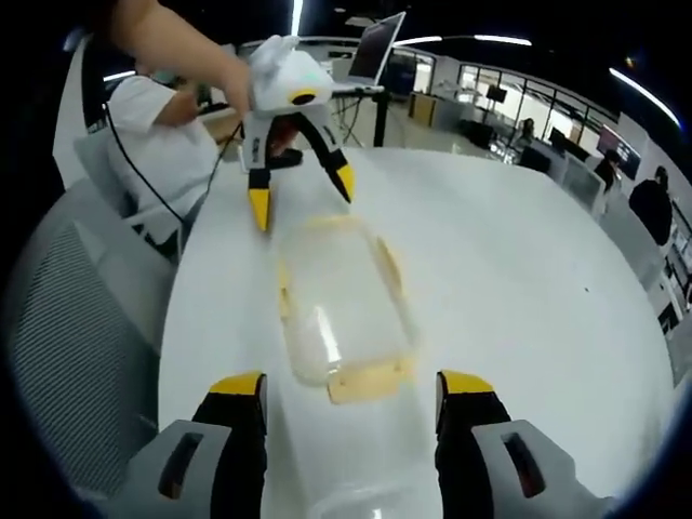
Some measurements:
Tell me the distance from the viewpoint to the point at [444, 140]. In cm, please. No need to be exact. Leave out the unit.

319

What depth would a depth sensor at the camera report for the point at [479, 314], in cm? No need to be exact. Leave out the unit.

21

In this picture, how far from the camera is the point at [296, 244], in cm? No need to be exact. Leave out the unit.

26

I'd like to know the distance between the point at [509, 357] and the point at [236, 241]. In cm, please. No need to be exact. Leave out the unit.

33

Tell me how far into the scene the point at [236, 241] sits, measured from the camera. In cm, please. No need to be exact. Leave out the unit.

26

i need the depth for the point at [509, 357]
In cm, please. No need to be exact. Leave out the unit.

17

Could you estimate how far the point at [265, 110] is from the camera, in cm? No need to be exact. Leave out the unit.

18

